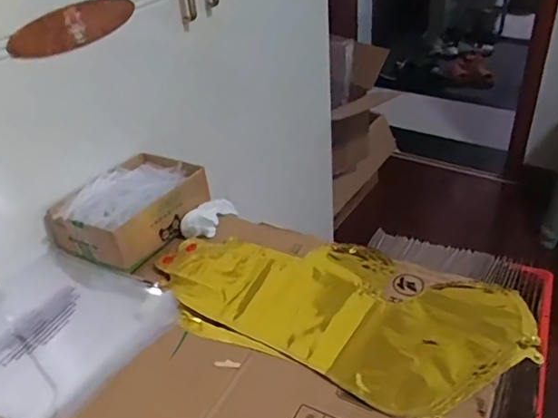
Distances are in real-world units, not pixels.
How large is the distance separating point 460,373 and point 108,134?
4.115ft

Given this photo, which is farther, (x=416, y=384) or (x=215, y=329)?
(x=215, y=329)

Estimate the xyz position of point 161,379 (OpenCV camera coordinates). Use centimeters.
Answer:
(-12.2, 17.8, 55.6)

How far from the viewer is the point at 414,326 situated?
594mm

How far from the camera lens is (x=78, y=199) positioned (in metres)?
0.735

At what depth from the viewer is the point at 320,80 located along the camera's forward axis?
1.370 m

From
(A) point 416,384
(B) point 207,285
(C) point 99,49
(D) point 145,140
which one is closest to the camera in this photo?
(A) point 416,384

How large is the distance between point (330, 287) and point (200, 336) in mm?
166

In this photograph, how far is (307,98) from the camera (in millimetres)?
1398

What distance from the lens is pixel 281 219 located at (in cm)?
172.1

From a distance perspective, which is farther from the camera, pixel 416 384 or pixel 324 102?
pixel 324 102

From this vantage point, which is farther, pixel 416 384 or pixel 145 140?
pixel 145 140

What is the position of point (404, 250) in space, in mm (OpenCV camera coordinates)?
(263, 88, 1095)

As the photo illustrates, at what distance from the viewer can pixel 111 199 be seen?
73.1cm

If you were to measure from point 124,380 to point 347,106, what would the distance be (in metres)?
1.454

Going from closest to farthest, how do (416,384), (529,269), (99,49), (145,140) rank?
1. (416,384)
2. (529,269)
3. (99,49)
4. (145,140)

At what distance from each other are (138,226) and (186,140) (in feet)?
2.832

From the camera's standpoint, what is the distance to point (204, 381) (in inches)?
21.86

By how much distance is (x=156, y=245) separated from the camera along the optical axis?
0.735m

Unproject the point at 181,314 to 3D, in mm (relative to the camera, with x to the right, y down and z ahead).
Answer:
(-116, 126, 636)

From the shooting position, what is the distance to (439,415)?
1.651 ft

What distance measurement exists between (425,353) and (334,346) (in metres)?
0.100

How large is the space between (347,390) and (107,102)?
1224mm
